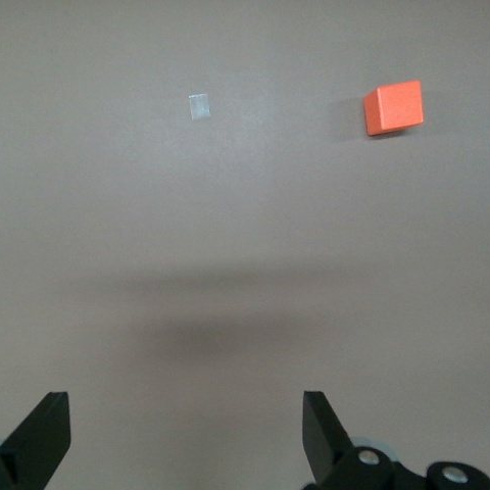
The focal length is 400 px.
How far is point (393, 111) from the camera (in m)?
0.453
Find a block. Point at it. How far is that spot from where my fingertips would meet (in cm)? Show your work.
Where the fingertips would meet: at (187, 399), depth ~ 16.4 cm
Block: at (394, 106), depth ~ 45.2 cm
Forward = object depth - fingertip depth = 45.2 - 16.4 = 28.8 cm
Right of the fingertips ~ 22.0 cm
Down from the fingertips ~ -22.7 cm
Distance = sqrt(forward**2 + right**2 + down**2) = sqrt(28.8**2 + 22.0**2 + (-22.7)**2) = 42.8 cm
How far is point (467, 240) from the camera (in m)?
0.517
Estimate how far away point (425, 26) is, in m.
0.482
